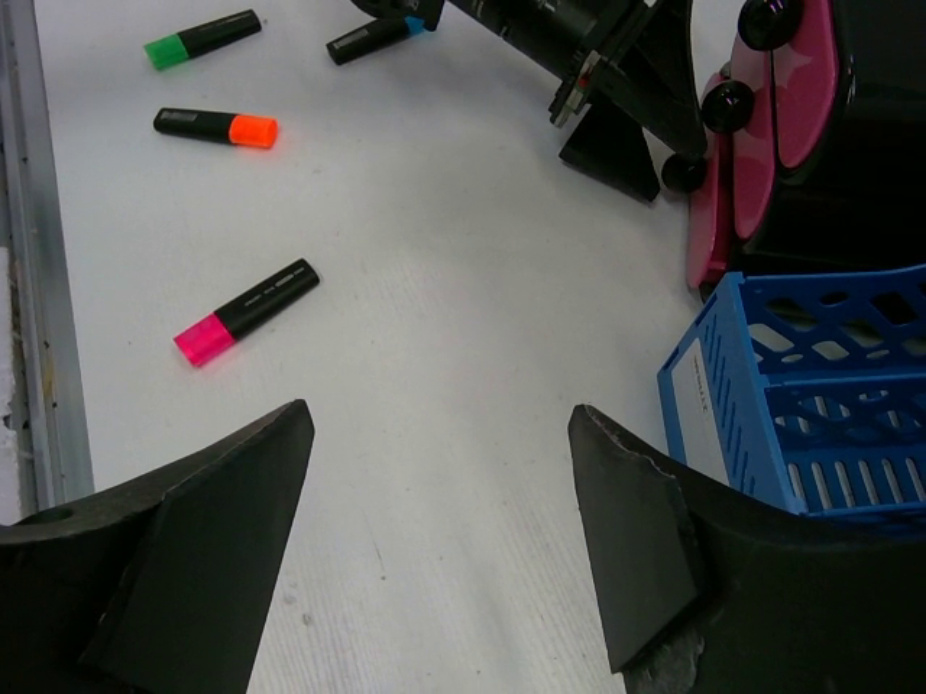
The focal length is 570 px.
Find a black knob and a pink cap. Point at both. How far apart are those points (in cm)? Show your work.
Black knob: at (770, 22), depth ≈ 28.7 cm
Pink cap: at (204, 340), depth ≈ 37.9 cm
Difference across the image ≈ 36.8 cm
Depth difference = 37.9 - 28.7 = 9.2 cm
Total distance = sqrt(difference across the image^2 + depth difference^2) = sqrt(36.8^2 + 9.2^2) = 37.9 cm
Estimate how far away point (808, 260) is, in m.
0.314
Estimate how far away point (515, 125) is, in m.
0.470
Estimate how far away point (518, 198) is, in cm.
43.8
